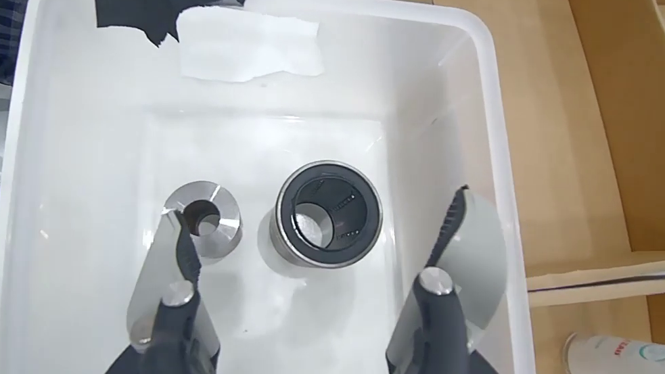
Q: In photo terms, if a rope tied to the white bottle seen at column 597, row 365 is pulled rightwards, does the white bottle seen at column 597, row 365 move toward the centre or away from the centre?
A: Away from the centre
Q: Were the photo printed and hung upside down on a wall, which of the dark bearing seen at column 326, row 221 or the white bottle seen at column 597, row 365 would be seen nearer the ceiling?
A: The white bottle
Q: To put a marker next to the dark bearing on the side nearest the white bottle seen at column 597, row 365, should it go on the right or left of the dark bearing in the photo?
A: Right
